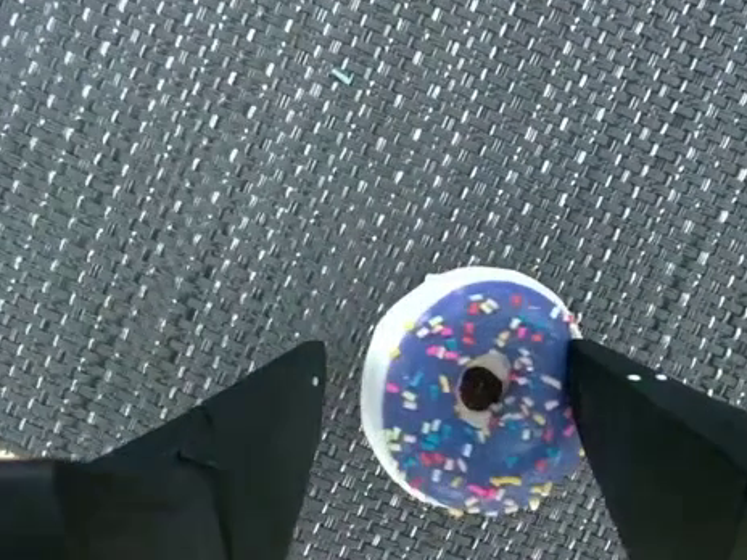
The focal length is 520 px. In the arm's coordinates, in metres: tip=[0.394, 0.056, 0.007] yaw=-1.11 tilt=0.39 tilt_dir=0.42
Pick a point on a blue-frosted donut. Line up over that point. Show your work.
Blue-frosted donut: pixel (480, 457)
Going straight down, the gripper lands at: (451, 367)
Gap right in the image ≈ 0.005 m
Gap up in the image ≈ -0.016 m
Image right, in the arm's axes = (cos(yaw), sin(yaw)) = (cos(-1.11), sin(-1.11)) = (0.445, -0.896)
Image up, in the arm's axes = (-sin(yaw), cos(yaw)) = (0.896, 0.445)
Move = gap right * image right + gap up * image up = 0.005 * (0.445, -0.896) + (-0.016) * (0.896, 0.445) = (-0.012, -0.012) m
Target = tip + move = (0.394, 0.056) + (-0.012, -0.012) = (0.382, 0.044) m
Distance to move = sqrt((-0.012)^2 + (-0.012)^2) = 0.017 m
Lined up to begin with (within 0.02 m)? 0.017 < 0.02, so yes
